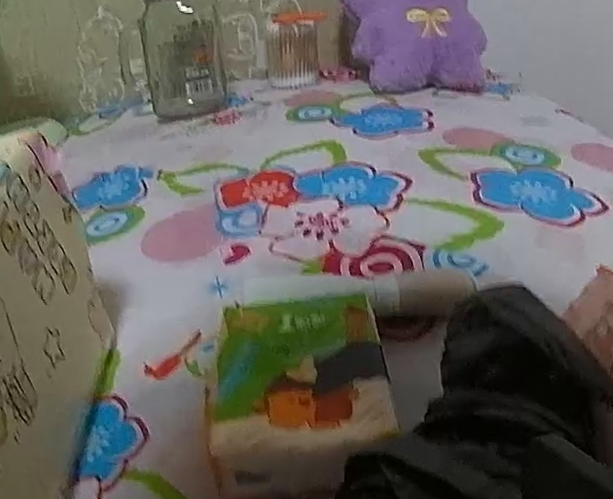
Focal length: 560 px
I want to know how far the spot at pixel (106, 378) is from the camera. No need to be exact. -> 0.21 m or so.
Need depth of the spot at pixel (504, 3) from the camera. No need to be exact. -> About 0.65 m.
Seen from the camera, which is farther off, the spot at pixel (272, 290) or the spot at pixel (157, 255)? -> Looks like the spot at pixel (157, 255).
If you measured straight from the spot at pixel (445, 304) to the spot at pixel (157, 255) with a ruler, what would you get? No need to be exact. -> Around 0.16 m.
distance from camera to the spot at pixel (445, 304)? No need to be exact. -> 0.21 m or so.
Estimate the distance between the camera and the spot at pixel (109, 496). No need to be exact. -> Estimated at 0.16 m.
